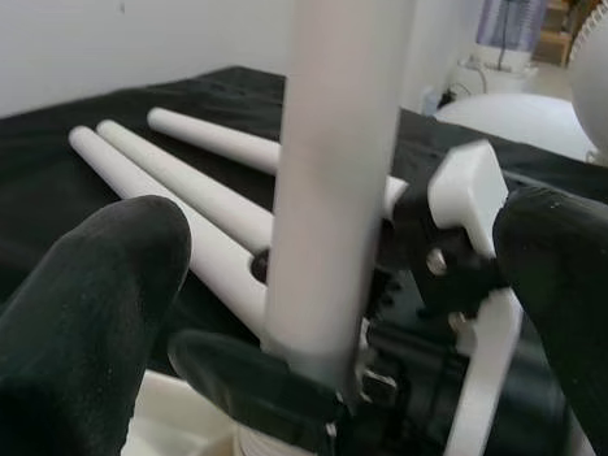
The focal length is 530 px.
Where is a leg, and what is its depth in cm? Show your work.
Location: (348, 70)
Opposite edges: (282, 120), (395, 131)
Apparent span = sqrt((395 - 282)**2 + (131 - 120)**2) = 114 px
True span ~ 3.3 cm
Distance from the camera = focal length * true span / apparent span = 530 * 3.3 / 114 = 15.3 cm
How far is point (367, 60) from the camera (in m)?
0.14
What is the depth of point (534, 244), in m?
0.09
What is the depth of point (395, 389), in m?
0.15
